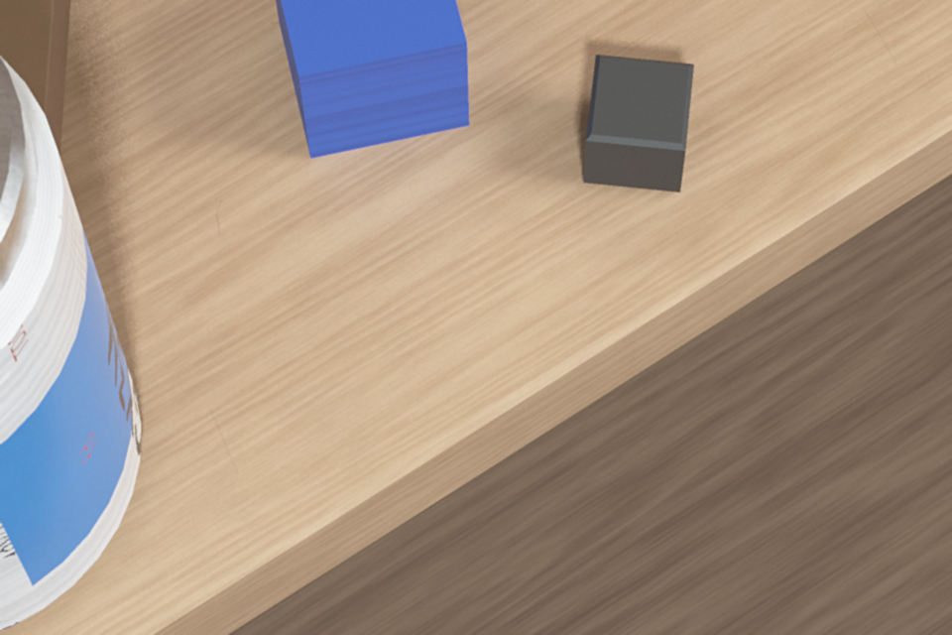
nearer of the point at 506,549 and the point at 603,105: point at 603,105
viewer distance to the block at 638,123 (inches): 22.0
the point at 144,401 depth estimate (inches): 21.9
